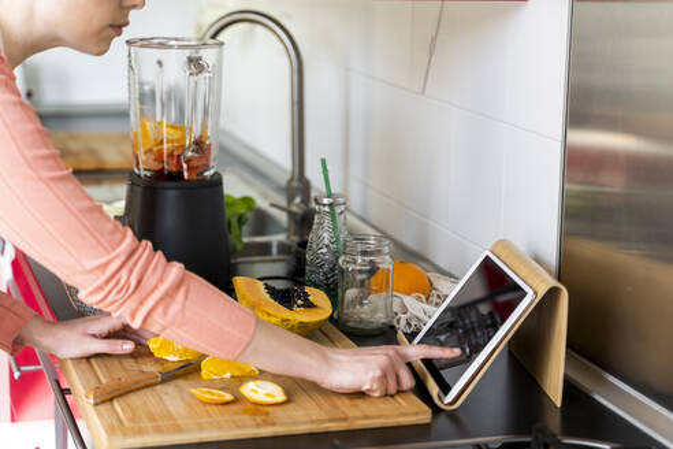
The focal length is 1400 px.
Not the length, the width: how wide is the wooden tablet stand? 0.7 feet
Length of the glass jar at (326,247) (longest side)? 0.5 feet
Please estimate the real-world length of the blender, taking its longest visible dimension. 1.1 feet
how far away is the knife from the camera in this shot 5.5 feet
